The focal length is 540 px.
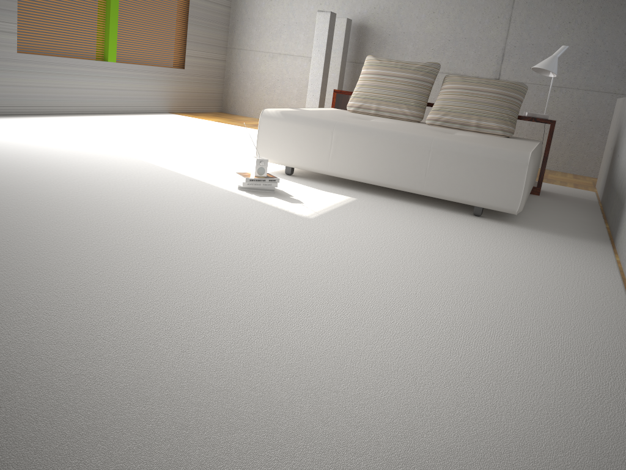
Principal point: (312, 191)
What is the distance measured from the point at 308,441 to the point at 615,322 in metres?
1.61

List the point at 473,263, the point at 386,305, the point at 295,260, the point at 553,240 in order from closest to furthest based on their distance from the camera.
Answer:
the point at 386,305
the point at 295,260
the point at 473,263
the point at 553,240

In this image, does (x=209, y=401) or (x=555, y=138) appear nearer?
(x=209, y=401)

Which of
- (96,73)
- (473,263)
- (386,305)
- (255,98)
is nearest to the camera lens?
(386,305)

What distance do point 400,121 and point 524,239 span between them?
198 cm

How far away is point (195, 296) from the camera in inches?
78.9

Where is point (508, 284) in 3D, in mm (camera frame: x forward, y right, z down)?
(2569, 931, 442)

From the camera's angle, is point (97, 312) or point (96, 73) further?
point (96, 73)

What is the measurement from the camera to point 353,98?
5.47 metres

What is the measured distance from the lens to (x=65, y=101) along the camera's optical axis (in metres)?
6.43

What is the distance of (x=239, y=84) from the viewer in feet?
29.9

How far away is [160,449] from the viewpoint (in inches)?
47.5

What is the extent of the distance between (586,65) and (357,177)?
4.43 meters

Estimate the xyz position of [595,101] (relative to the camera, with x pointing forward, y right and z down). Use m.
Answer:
(6.92, 3.62, -1.15)

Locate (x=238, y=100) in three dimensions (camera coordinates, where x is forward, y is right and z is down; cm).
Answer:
(918, -127, -155)

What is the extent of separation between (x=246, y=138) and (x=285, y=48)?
9.05 ft

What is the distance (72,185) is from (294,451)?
8.55 feet

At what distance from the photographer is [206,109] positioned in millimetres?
8954

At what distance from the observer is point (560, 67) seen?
7037 millimetres

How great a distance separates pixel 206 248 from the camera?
2530 millimetres

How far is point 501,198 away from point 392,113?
71.3 inches

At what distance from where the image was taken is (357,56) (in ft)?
26.8

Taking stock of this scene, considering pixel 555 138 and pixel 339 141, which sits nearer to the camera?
pixel 339 141
